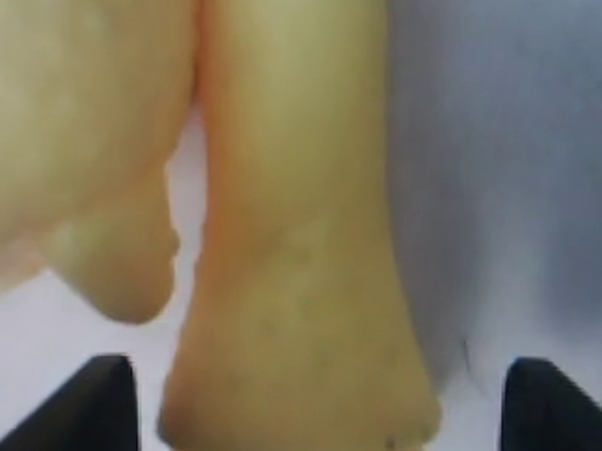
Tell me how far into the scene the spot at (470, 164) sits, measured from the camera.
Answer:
Approximately 152 mm.
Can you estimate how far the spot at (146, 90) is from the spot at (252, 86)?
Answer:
They're about 22 mm apart.
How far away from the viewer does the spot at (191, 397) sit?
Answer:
It's about 128 mm away.
